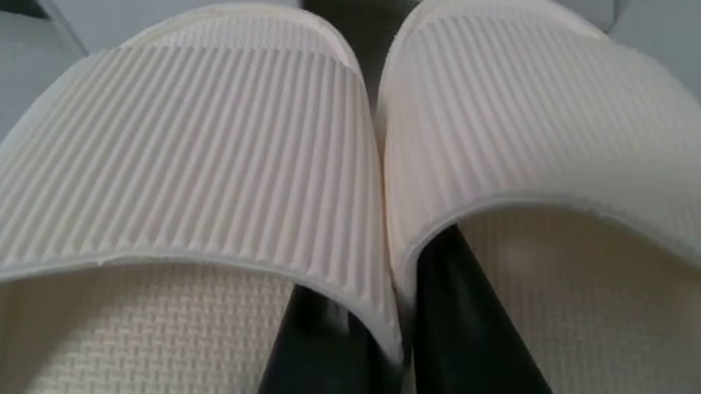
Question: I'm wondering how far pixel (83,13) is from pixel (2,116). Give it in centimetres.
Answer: ~53 cm

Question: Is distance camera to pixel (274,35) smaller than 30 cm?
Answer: Yes

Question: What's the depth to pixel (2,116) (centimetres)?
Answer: ~87 cm

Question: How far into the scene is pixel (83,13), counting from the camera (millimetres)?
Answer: ~492 mm

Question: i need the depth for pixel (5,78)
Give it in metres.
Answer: ~0.91 m

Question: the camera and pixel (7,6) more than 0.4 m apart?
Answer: Yes

